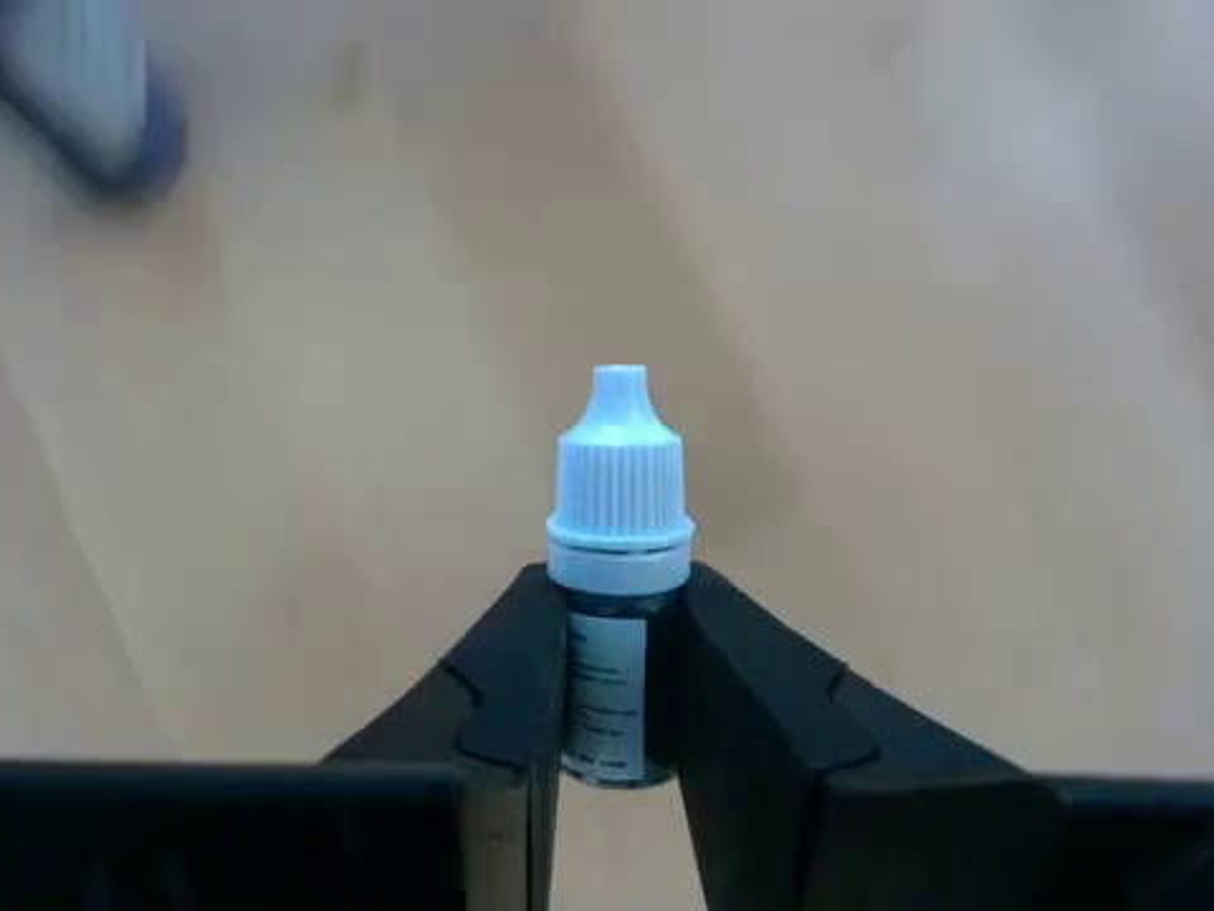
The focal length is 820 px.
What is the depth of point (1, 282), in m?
0.162
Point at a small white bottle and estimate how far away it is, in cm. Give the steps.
Position in the image: (620, 530)
Endpoints: (620, 365), (620, 785)
Span in the image = 785 - 365 = 420 px
True span ~ 4.8 cm
Depth = focal length * true span / span in the image = 820 * 4.8 / 420 = 9.4 cm
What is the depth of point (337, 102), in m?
0.169
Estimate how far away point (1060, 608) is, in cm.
16.9
